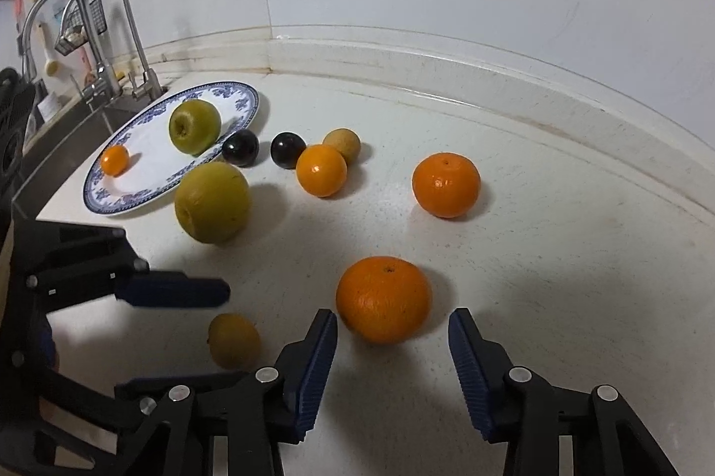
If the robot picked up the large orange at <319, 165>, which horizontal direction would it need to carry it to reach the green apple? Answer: left
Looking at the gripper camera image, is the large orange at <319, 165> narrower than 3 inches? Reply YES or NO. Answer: YES
